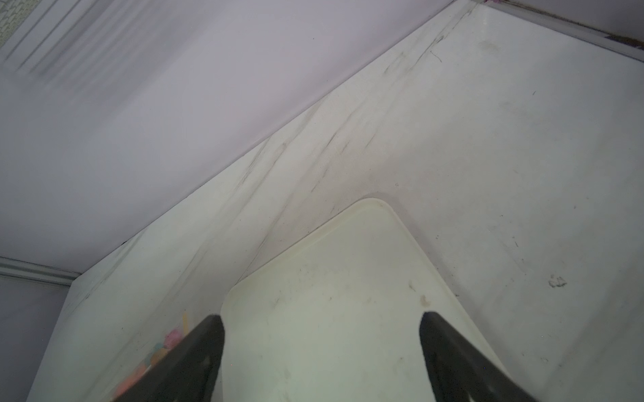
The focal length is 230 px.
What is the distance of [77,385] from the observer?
41.2 cm

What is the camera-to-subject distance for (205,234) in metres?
0.438

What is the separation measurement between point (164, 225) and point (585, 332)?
666 millimetres

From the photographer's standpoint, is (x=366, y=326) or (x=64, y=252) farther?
(x=64, y=252)

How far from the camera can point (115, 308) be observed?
1.533 ft

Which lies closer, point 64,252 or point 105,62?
point 105,62

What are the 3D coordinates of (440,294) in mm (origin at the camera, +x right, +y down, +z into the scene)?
(112, 82, 220)

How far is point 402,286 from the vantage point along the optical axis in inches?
9.39

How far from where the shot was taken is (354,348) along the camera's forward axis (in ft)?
0.769

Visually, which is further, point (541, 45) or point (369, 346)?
point (541, 45)

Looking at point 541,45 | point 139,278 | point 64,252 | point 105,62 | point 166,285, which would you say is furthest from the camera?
point 64,252

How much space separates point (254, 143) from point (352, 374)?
449 millimetres

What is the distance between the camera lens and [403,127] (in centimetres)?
33.3

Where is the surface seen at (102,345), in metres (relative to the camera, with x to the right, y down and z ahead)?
(-0.420, 0.258, 0.431)

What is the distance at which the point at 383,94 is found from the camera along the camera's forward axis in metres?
0.382

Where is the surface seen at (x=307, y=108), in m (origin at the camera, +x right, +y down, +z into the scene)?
(-0.031, -0.185, 0.480)

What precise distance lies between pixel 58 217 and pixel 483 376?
0.782 meters

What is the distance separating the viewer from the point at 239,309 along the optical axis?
12.58 inches

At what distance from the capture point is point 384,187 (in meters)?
0.304

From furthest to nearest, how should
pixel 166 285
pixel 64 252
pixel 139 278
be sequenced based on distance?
1. pixel 64 252
2. pixel 139 278
3. pixel 166 285

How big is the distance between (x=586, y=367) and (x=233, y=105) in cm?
54.7

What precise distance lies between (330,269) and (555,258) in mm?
209

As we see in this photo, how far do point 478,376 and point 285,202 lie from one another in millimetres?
332
